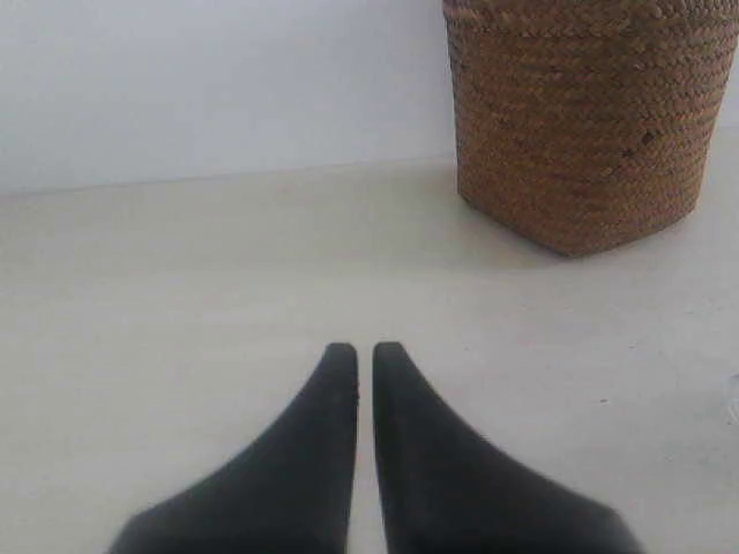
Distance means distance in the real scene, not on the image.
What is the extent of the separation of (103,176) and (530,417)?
1.855 feet

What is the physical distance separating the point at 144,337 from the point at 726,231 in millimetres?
501

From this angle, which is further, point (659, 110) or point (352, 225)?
point (352, 225)

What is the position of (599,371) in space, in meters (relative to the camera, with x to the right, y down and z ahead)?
(0.154, 0.079, 0.378)

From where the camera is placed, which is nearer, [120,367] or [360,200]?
[120,367]

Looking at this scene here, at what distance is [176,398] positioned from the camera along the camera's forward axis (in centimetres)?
38.6

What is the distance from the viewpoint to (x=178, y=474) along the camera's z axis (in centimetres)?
33.4

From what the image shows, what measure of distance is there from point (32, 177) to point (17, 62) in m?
0.134

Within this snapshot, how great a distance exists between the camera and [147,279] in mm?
511

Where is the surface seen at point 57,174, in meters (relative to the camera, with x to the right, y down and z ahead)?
(-0.367, -0.091, 0.680)

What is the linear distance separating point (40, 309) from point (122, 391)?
0.146 meters

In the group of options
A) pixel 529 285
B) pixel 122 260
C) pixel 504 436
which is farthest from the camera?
pixel 122 260

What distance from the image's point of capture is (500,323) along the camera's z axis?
1.395 feet

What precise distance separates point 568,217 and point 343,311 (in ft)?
0.661

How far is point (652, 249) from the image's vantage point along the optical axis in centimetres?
49.2

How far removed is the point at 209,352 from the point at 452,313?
0.609ft

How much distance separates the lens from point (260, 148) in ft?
2.221

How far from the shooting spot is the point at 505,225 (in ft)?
1.755

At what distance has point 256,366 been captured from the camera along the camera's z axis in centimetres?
40.7

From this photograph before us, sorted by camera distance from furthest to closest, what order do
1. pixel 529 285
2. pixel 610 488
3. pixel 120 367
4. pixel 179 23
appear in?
pixel 179 23, pixel 529 285, pixel 120 367, pixel 610 488

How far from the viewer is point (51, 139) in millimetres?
656

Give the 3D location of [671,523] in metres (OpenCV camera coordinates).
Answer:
(0.152, 0.136, 0.287)

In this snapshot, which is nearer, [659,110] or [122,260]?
[659,110]
